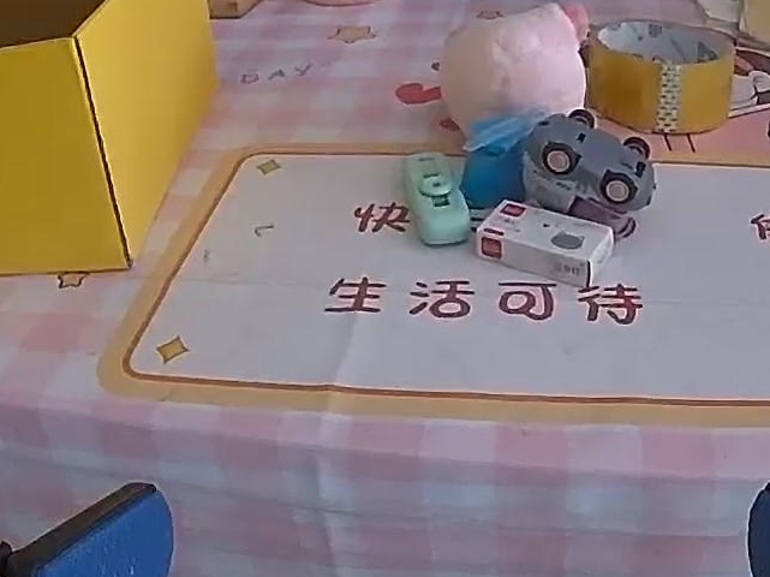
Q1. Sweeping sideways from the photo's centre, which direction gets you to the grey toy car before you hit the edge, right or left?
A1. right

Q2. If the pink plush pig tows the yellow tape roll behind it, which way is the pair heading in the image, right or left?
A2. left

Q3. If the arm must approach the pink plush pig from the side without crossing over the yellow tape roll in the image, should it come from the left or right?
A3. left

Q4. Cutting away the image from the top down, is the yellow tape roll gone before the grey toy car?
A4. yes

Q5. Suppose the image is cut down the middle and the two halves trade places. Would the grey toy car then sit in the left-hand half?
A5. yes

